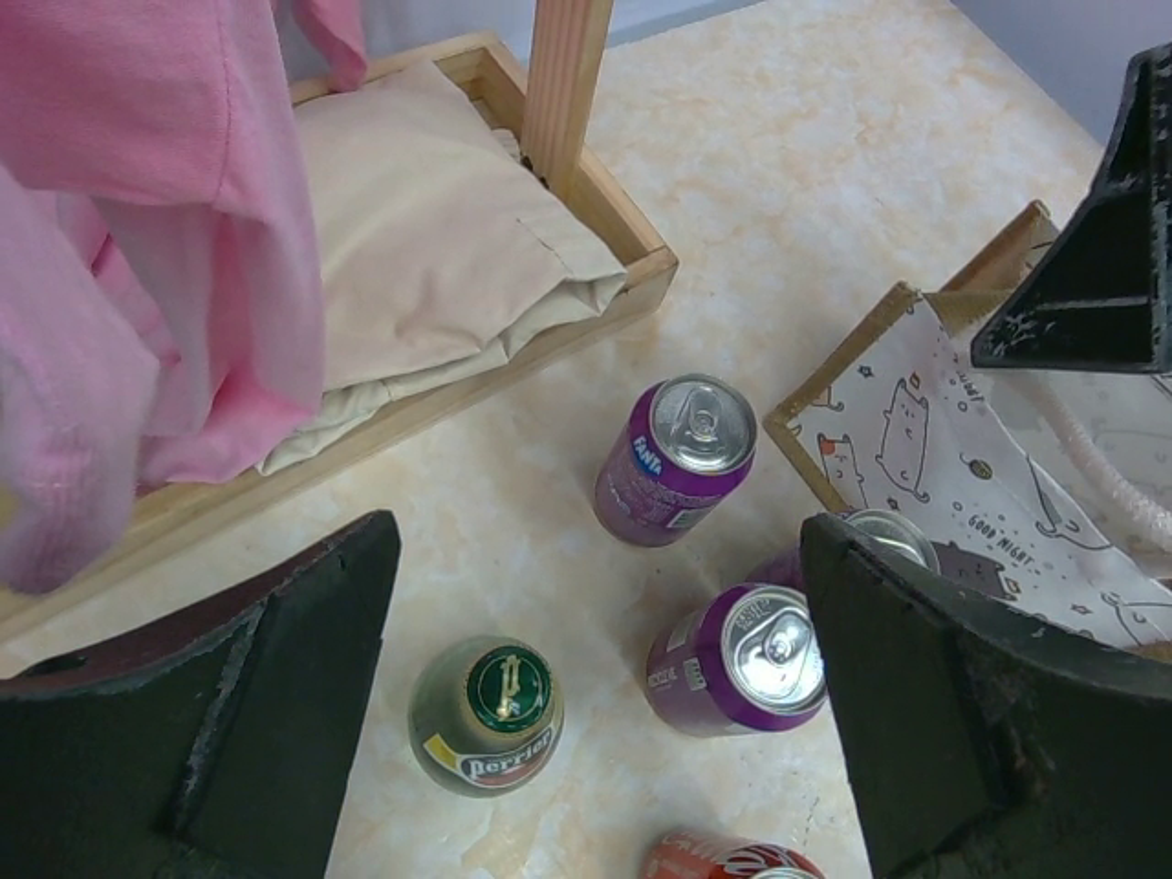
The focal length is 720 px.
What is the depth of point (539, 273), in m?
0.374
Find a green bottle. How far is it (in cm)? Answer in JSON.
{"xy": [486, 715], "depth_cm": 20.6}
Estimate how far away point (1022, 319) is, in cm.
27.4
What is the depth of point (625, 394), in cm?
47.4
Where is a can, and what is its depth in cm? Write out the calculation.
Pixel: (685, 447)
Edges: (622, 433), (730, 492)
Size in pixels = sqrt((730 - 622)^2 + (492 - 433)^2) = 123 px
Real size ≈ 5.9 cm
Distance = focal length * real size / size in pixels = 720 * 5.9 / 123 = 34.5 cm
